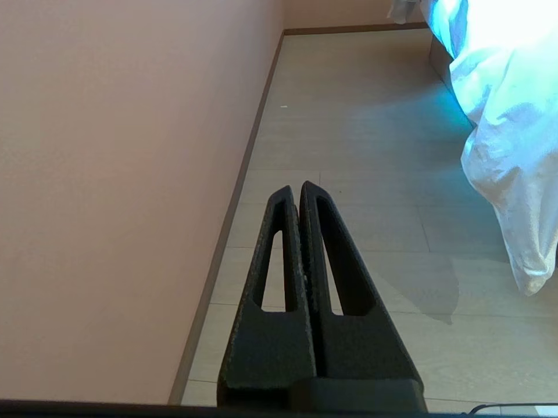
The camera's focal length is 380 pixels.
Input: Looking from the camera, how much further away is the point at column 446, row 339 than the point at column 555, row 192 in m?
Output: Approx. 0.212m.
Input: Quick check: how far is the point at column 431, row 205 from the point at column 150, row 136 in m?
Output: Approx. 0.857m.
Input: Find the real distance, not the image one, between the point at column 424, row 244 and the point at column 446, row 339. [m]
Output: Approx. 0.287m.
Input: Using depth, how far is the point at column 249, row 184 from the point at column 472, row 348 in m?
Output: Approx. 0.804m.
